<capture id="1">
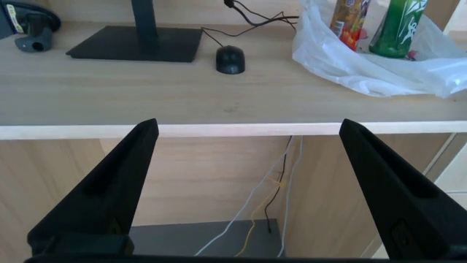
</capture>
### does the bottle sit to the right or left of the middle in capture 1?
right

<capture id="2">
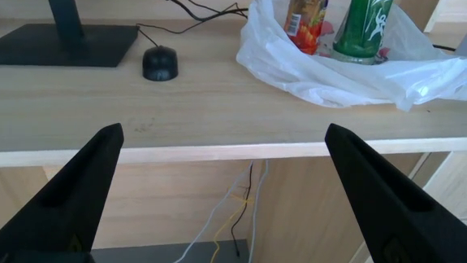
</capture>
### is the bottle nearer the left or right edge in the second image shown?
right

